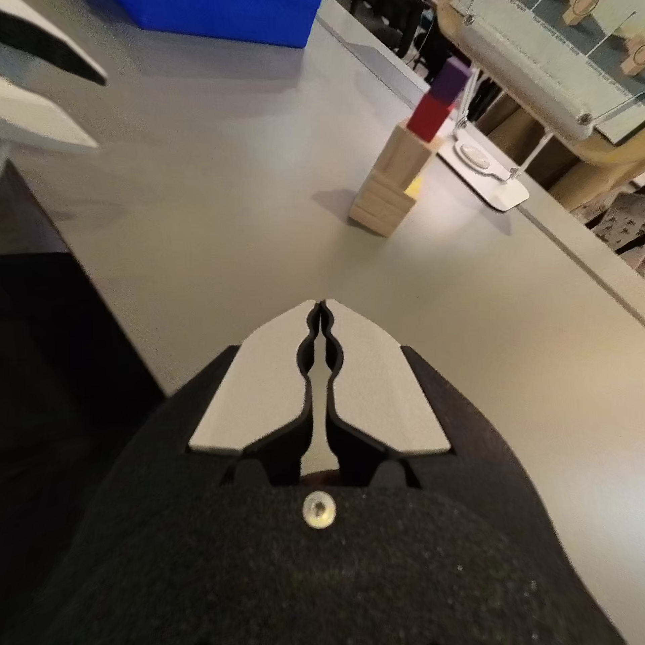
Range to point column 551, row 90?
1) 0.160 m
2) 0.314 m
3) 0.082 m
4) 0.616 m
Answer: 2
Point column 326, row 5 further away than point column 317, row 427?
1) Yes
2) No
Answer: 1
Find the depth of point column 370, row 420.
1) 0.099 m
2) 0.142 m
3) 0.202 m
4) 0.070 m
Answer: 4
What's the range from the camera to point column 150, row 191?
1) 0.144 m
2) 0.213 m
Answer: 2
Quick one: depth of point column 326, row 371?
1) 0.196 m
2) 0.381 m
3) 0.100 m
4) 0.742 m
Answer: 1
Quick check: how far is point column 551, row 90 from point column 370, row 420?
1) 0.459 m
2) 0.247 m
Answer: 1
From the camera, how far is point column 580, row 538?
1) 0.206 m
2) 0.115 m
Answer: 1
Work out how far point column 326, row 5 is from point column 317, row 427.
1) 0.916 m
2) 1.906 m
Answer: 1
